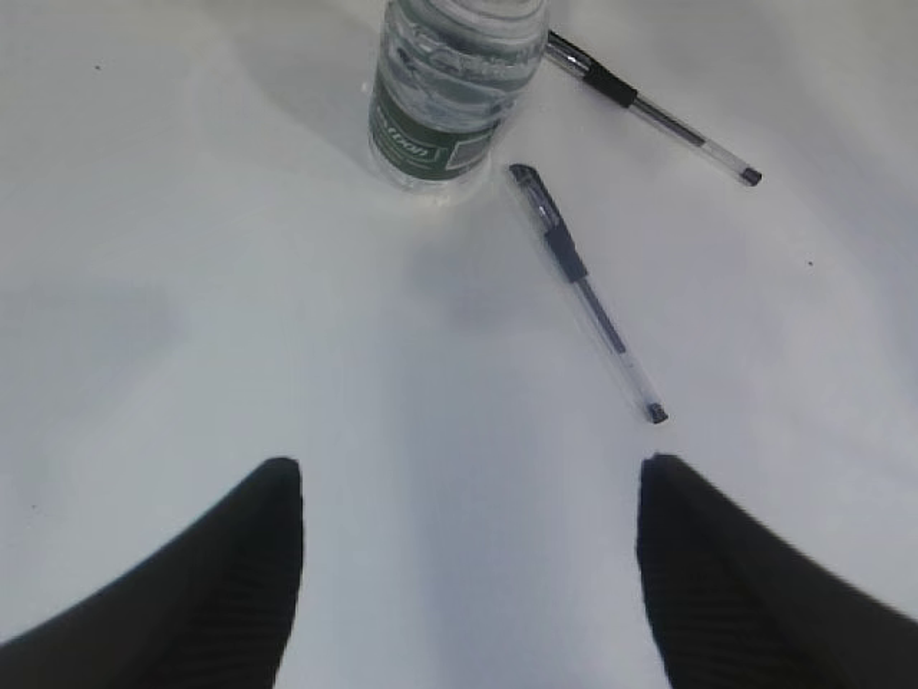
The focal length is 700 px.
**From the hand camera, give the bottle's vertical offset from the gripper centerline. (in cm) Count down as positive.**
-6.8

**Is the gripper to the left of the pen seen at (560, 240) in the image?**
yes

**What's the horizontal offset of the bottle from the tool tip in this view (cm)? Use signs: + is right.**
-0.4

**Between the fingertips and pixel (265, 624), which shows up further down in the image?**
pixel (265, 624)

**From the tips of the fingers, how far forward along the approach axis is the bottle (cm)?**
15.5

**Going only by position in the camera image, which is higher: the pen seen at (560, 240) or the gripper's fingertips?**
the pen seen at (560, 240)

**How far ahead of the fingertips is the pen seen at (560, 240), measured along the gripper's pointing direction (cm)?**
25.0

